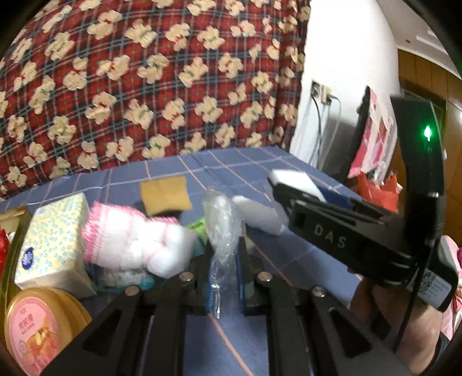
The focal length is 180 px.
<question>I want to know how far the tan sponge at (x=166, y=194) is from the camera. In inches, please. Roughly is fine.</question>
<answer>8 inches.</answer>
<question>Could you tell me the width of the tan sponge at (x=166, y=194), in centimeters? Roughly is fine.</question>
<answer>4 centimeters.</answer>
